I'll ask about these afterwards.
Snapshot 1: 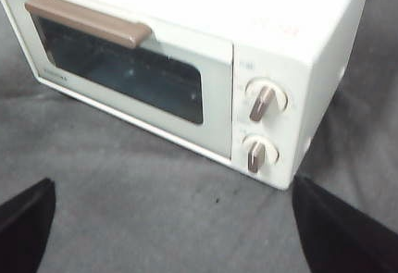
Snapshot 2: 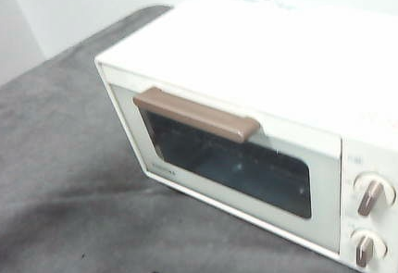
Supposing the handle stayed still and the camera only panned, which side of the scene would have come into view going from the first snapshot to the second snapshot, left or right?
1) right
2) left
2) left

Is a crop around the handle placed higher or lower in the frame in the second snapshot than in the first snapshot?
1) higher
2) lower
2) lower

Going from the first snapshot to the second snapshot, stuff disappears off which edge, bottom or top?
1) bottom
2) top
1) bottom

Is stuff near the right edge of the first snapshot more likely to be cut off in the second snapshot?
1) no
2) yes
2) yes

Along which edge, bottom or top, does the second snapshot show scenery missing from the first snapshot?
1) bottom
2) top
2) top

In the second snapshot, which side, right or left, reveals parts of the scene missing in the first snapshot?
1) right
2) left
2) left

